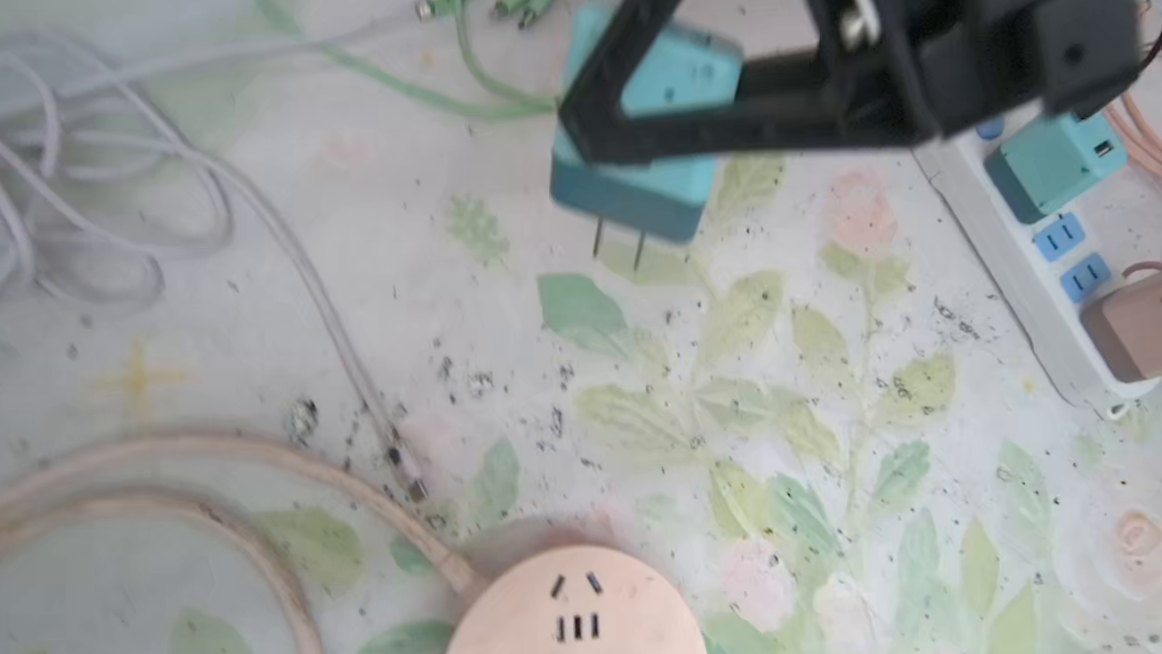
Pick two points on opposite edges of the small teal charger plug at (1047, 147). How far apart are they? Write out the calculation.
Real span ≈ 4.0 cm
Edges: (1030, 122), (1078, 194)
Span in the image = √((1078 − 1030)² + (194 − 122)²) = 87 px
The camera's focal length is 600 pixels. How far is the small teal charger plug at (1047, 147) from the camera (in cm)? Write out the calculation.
Depth = focal length × real span / span in the image = 600 × 4.0 / 87 = 27.6 cm
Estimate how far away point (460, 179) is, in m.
0.278
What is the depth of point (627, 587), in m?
0.230
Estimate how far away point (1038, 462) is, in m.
0.320
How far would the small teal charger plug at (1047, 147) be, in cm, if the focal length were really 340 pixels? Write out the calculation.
Depth = focal length × real span / span in the image = 340 × 4.0 / 87 = 15.6 cm
